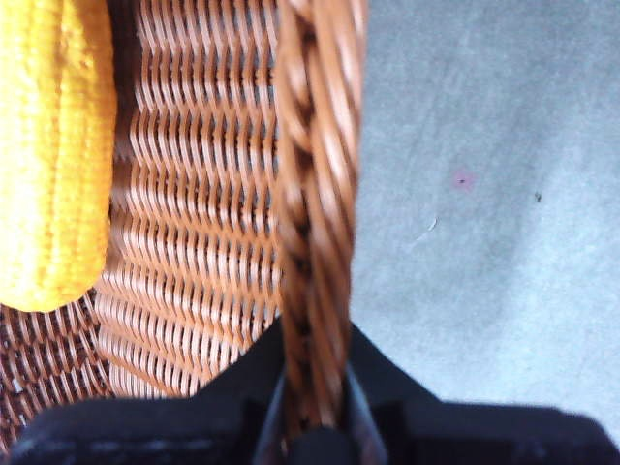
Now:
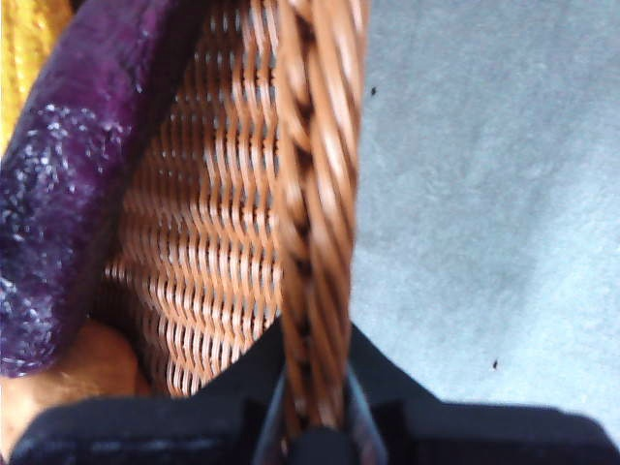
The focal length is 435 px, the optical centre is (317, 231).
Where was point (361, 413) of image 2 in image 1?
on the gripper
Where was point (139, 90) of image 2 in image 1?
out of view
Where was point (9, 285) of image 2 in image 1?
out of view
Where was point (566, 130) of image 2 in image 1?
hidden
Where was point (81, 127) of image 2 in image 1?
out of view
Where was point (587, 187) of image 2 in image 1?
[370, 198]
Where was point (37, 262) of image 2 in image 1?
out of view
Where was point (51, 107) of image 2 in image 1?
out of view
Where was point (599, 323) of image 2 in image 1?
[409, 314]
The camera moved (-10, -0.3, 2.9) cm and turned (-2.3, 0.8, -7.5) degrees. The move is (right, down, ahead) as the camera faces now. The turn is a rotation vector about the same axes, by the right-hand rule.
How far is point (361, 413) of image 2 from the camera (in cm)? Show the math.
Same point in image 1: it moves with the camera, so can't triangulate
Estimated depth ≈ 7.5 cm
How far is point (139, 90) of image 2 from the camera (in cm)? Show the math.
Same point in image 1: out of view, so can't triangulate
Estimated depth ≈ 12.5 cm
